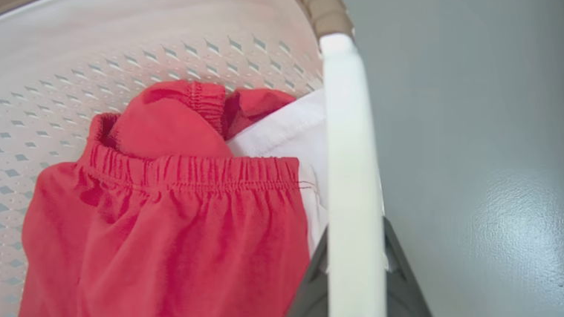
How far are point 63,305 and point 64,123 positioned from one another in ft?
0.376

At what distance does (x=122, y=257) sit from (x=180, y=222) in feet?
0.109

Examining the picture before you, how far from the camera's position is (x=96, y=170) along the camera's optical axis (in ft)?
0.714

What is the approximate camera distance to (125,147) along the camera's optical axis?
217mm

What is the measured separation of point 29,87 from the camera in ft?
0.798

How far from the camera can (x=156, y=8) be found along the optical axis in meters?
0.193

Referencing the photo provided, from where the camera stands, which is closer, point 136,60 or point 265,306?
point 265,306

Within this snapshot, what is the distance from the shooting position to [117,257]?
0.627 ft

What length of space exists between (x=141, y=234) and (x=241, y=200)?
51 mm

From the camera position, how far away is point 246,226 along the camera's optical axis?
0.188 metres

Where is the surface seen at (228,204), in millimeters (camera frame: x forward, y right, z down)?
(192, -26, 24)

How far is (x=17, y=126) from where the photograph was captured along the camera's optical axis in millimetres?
257

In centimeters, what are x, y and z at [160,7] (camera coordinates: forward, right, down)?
(19.2, -5.7, -7.2)

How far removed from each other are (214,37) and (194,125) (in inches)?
1.80

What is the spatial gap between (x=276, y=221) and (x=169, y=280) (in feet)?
0.193

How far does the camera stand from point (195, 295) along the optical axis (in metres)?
0.183

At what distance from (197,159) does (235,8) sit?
0.243 ft

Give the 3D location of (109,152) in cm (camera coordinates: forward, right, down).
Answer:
(21.5, -9.2, -0.3)

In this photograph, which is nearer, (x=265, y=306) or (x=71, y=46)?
(x=265, y=306)

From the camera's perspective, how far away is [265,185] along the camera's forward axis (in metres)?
0.193
